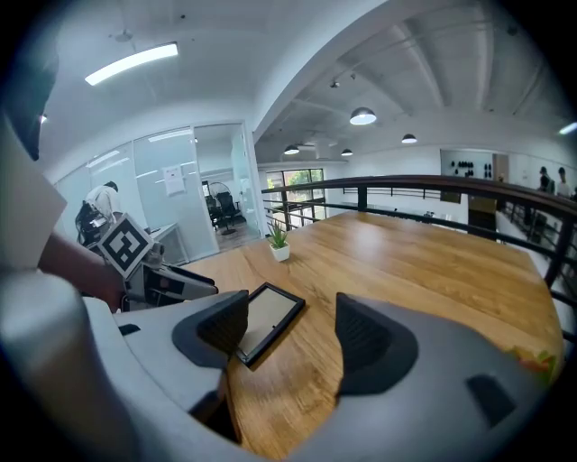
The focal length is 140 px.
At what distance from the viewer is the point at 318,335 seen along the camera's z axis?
0.182m

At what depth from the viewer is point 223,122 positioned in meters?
1.915

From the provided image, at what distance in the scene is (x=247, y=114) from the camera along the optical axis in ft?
6.781

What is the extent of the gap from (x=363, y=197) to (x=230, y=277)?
37.54 inches

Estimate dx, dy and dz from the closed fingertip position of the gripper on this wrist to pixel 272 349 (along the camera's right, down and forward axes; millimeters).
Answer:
(-20, 135, 60)

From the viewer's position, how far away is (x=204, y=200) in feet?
6.946

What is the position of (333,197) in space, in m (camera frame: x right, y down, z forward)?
(2.173, -1.542, 6.675)

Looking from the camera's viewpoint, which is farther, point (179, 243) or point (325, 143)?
point (325, 143)

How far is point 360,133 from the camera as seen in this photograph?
4700mm

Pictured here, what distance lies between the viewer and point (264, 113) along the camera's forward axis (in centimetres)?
170.0

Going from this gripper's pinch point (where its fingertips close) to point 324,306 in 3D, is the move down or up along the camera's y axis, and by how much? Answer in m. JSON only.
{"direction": "down", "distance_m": 0.098}

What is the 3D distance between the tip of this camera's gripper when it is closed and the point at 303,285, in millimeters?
214

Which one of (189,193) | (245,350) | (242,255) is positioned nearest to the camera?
(245,350)

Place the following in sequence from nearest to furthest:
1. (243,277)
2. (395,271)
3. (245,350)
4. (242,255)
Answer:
(245,350), (395,271), (243,277), (242,255)

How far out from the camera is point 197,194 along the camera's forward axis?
6.679ft

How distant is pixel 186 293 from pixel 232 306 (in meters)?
0.161

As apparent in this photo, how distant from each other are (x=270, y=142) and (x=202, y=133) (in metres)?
3.128

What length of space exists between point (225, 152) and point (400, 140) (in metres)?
5.721

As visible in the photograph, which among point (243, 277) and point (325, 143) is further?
point (325, 143)

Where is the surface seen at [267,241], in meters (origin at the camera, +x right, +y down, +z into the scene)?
(-0.100, 0.060, 0.578)

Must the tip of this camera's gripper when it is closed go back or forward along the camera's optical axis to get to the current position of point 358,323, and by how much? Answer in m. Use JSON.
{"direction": "back", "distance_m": 0.049}

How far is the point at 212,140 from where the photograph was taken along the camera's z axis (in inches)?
92.57

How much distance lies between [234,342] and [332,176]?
7103mm

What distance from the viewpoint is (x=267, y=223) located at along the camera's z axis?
9.137 ft

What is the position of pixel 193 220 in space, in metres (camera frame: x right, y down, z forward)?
(-1.689, -0.118, 2.074)

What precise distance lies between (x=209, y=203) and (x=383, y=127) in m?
6.616

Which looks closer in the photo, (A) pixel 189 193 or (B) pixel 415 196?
(A) pixel 189 193
